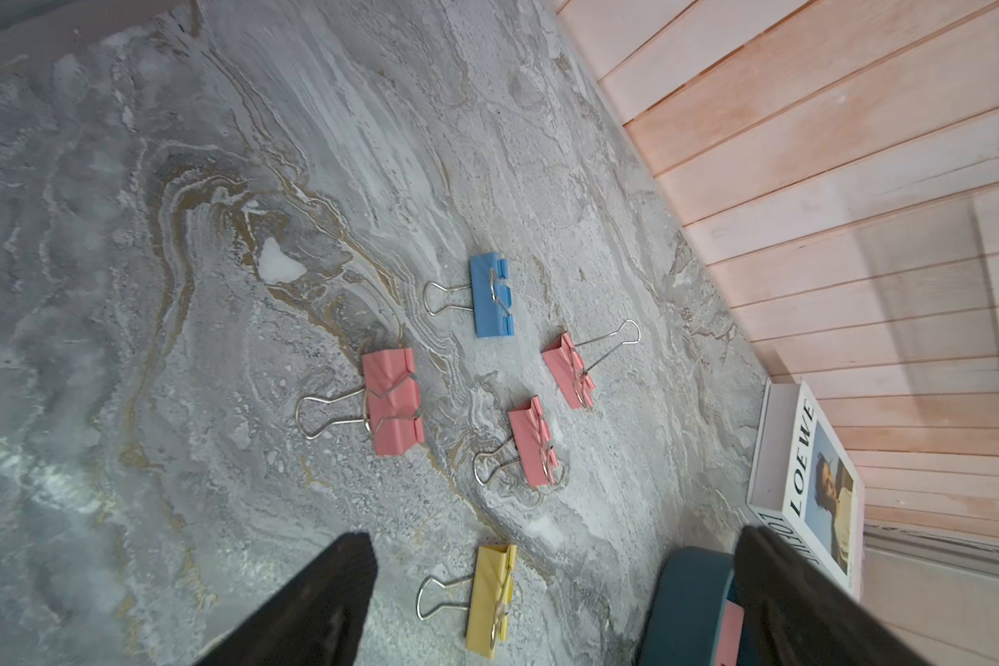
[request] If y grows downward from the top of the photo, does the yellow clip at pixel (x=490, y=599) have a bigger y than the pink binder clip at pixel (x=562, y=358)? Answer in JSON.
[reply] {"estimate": "yes"}
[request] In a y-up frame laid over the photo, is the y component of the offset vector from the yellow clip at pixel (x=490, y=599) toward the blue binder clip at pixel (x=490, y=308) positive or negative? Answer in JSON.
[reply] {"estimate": "positive"}
